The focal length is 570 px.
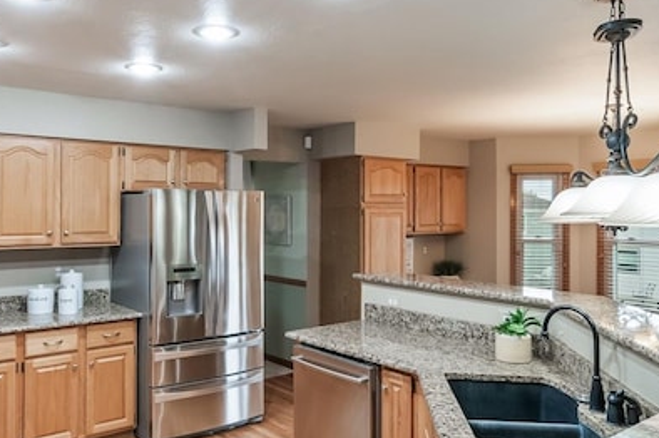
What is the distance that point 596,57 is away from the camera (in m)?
2.99

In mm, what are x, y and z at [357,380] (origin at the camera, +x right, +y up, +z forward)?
(131, -796, 2920)

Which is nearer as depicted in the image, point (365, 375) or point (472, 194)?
point (365, 375)

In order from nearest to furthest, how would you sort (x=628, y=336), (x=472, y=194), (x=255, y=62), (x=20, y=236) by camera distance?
1. (x=628, y=336)
2. (x=255, y=62)
3. (x=20, y=236)
4. (x=472, y=194)

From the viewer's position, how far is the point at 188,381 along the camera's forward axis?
13.5 feet

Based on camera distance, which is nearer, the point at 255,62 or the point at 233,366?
the point at 255,62

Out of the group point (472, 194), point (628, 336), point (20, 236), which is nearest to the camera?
point (628, 336)

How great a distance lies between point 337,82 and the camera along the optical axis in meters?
3.56

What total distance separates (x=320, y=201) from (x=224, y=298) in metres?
1.89

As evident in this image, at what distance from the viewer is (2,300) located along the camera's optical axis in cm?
393

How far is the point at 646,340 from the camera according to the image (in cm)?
200

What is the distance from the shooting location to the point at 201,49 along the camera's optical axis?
277 centimetres

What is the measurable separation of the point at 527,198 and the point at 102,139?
4.55m

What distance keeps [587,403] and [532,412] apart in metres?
0.42

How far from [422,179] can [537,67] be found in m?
3.16

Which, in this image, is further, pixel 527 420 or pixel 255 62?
pixel 255 62

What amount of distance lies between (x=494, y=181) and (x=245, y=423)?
3.78 m

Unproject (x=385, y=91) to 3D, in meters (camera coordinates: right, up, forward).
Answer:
(0.37, 0.87, 3.84)

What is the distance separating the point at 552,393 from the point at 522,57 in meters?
1.64

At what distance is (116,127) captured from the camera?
13.4ft

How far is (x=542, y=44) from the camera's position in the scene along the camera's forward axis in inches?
108

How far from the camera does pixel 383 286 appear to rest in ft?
12.2

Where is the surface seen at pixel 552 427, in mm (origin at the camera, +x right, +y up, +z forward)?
(802, -748, 2179)
